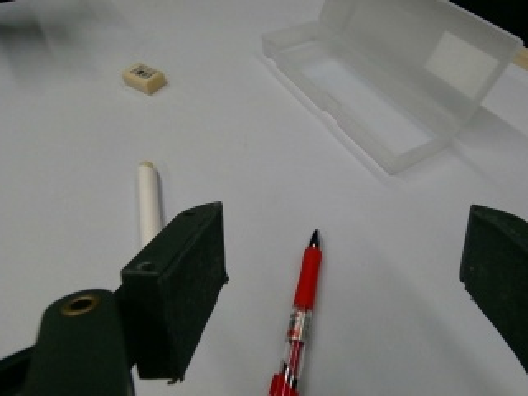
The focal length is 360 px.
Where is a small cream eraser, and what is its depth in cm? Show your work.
Location: (144, 78)
Edge pixels: (126, 70), (162, 86)
Apparent span = sqrt((162 - 126)^2 + (86 - 70)^2) = 39 px
Actual span: about 3.5 cm
Depth = focal length * actual span / apparent span = 360 * 3.5 / 39 = 32.3 cm
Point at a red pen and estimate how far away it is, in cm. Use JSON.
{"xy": [302, 311], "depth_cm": 19.6}
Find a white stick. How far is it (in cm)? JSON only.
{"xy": [150, 200], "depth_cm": 24.4}
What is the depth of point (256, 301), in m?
0.207
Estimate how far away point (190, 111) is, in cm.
31.5
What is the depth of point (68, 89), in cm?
33.1
